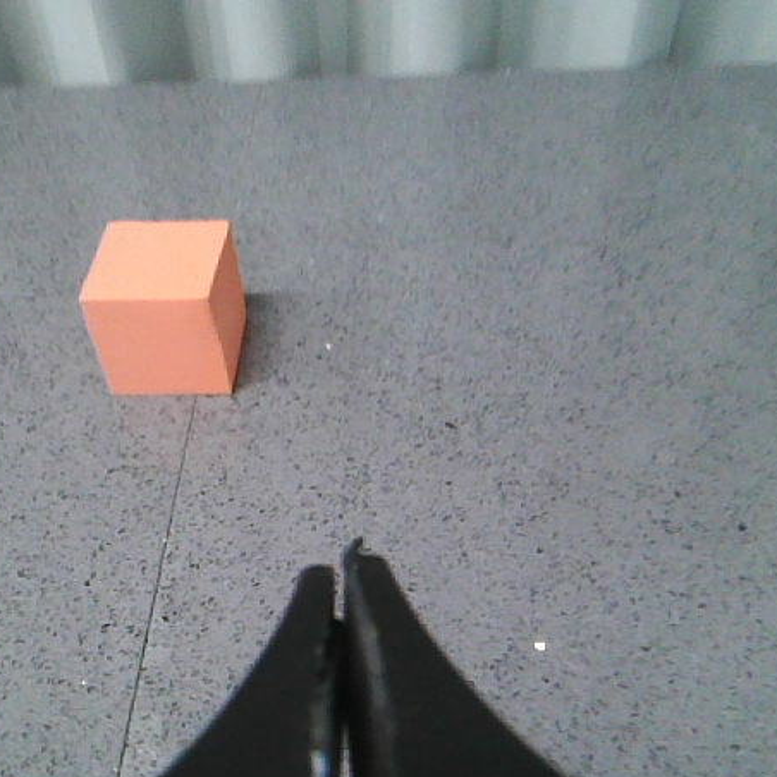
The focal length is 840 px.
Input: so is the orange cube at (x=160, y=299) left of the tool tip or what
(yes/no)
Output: Yes.
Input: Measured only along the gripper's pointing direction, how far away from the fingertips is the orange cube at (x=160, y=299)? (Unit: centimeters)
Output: 26.7
